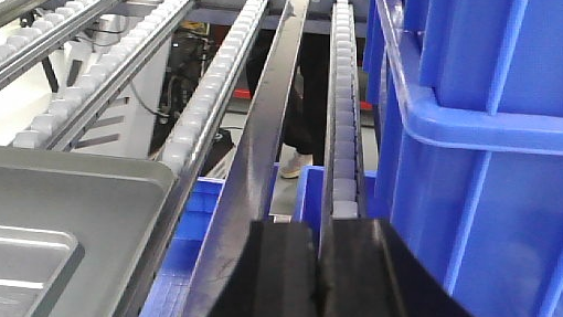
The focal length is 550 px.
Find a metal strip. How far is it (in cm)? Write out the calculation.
Location: (244, 198)
Endpoints: (229, 177), (271, 191)
Apparent span = √((271 - 229)² + (191 - 177)²) = 44 px
True span ≈ 4.0 cm
Depth = focal length · true span / apparent span = 550 · 4.0 / 44 = 50.0 cm
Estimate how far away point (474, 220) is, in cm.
31.0
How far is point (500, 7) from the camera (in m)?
0.260
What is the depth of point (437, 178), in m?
0.302
